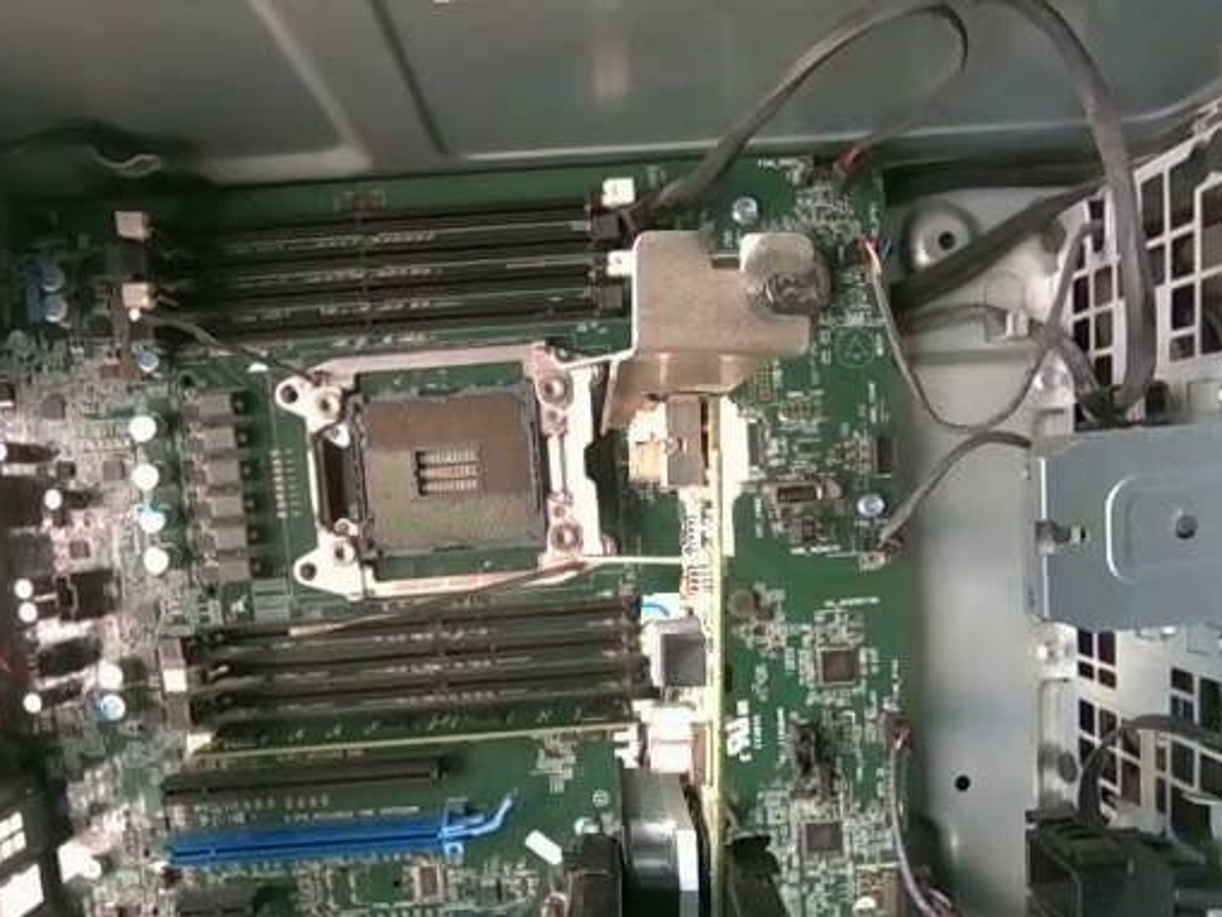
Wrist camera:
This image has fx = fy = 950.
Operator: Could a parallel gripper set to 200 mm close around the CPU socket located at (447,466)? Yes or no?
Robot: Yes.
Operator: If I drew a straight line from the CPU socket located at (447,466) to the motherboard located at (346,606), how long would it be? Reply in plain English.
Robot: ~55 mm
